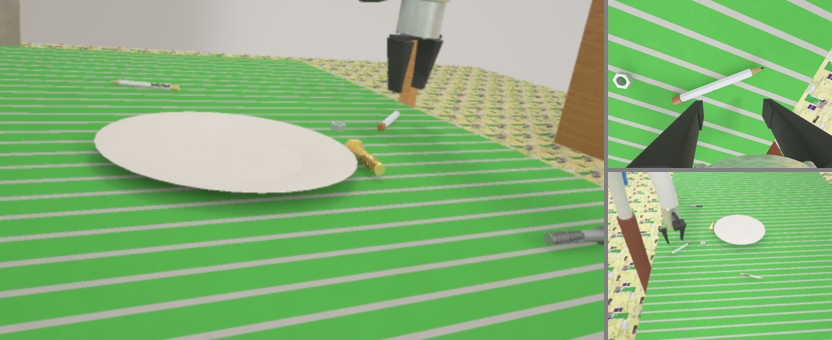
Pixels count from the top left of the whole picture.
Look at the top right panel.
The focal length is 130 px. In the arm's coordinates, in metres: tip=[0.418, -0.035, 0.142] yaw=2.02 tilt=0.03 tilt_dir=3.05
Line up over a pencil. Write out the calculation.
Pencil: pixel (715, 85)
Where the gripper would land: (728, 89)
Offset right in the picture ≈ -0.015 m
Offset up in the picture ≈ 0.008 m
Picture right, in the arm's axes = (cos(yaw), sin(yaw)) = (cos(2.02), sin(2.02)) = (-0.434, 0.901)
Picture up, in the arm's axes = (-sin(yaw), cos(yaw)) = (-0.901, -0.434)
Move = offset right × picture right + offset up × picture up = -0.015 × (-0.434, 0.901) + 0.008 × (-0.901, -0.434) = (-0.001, -0.017) m
New position = tip + move = (0.418, -0.035) + (-0.001, -0.017) = (0.417, -0.052) m
Distance to move = √((-0.001)² + (-0.017)²) = 0.017 m
Lined up before the move (within 0.02 m)? 0.017 < 0.02, so yes
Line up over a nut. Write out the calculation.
Nut: pixel (620, 82)
Where the gripper would land: (728, 89)
Offset right in the picture ≈ -0.122 m
Offset up in the picture ≈ 0.013 m
Picture right, in the arm's axes = (cos(yaw), sin(yaw)) = (cos(2.02), sin(2.02)) = (-0.434, 0.901)
Picture up, in the arm's axes = (-sin(yaw), cos(yaw)) = (-0.901, -0.434)
Move = offset right × picture right + offset up × picture up = -0.122 × (-0.434, 0.901) + 0.013 × (-0.901, -0.434) = (0.041, -0.116) m
New position = tip + move = (0.418, -0.035) + (0.041, -0.116) = (0.459, -0.151) m
Distance to move = √(0.041² + (-0.116)²) = 0.123 m
Lined up before the move (within 0.02 m)? 0.123 ≥ 0.02, so no
